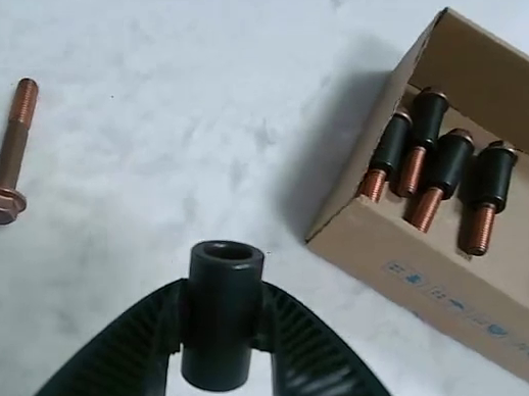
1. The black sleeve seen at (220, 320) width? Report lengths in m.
0.021 metres.
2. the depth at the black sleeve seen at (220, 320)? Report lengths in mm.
124 millimetres.
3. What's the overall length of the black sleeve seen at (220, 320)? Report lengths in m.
0.042 metres.
